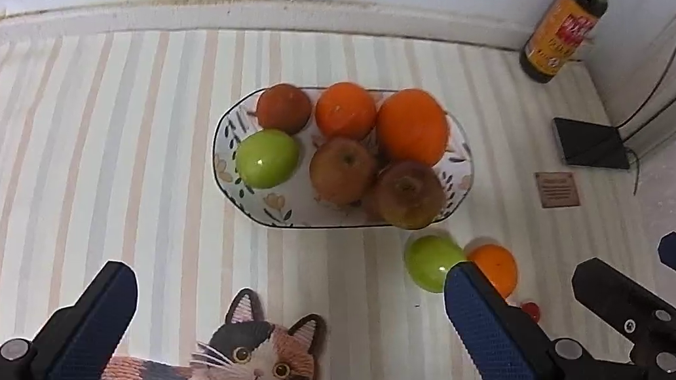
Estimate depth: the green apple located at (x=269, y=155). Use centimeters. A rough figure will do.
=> Approx. 36 cm.
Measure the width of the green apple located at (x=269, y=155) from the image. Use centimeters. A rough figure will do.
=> Approx. 6 cm.
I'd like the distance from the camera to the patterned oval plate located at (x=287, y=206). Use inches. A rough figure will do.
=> Approx. 15 in.
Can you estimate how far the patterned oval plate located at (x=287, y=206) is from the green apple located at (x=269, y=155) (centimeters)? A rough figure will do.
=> Approx. 6 cm.
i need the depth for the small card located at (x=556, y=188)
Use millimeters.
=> Approx. 431 mm.
